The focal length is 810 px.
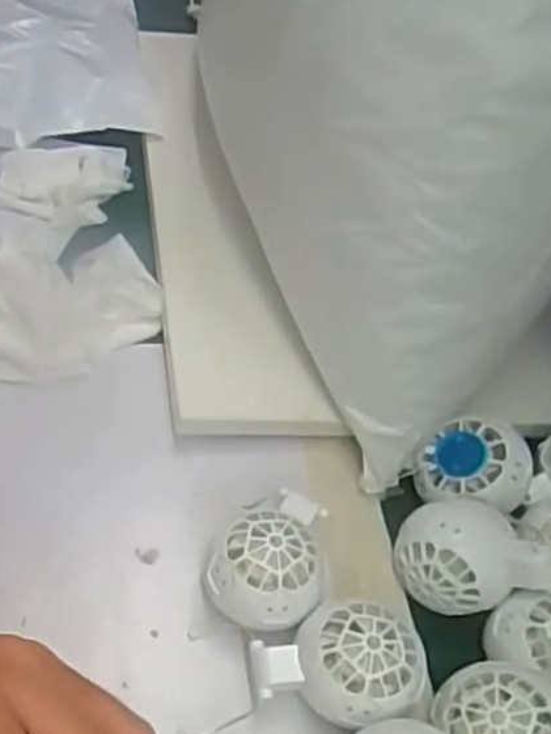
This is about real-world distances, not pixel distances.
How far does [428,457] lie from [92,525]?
0.201 meters

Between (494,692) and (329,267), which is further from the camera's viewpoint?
(329,267)

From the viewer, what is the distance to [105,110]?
61.9 cm

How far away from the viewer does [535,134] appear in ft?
1.401

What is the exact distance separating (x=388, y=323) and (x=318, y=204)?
0.074 meters

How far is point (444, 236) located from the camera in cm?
45.1

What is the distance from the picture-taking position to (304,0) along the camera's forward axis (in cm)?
43.2

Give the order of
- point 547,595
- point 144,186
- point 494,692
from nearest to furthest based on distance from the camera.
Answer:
1. point 494,692
2. point 547,595
3. point 144,186

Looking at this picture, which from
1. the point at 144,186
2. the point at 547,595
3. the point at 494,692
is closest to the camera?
the point at 494,692

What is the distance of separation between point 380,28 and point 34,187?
0.270 meters

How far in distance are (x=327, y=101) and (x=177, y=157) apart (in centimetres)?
21.8

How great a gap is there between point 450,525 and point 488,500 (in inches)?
1.61

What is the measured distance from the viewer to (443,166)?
432mm

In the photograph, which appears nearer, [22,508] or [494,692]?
[494,692]

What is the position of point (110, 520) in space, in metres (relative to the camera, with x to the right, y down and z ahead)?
(-0.097, 0.090, 0.461)

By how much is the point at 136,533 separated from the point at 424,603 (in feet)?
0.536

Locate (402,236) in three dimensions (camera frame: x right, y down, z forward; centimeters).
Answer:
(6.0, -6.4, 45.0)

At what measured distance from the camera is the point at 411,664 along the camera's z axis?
1.289 feet

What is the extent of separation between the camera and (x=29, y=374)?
0.510m

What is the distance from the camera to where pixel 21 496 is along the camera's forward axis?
45.9 cm

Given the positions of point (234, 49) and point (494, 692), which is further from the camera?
point (234, 49)

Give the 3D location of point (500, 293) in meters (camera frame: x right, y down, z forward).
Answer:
(0.112, -0.034, 0.466)

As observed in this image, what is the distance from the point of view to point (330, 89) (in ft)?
1.442
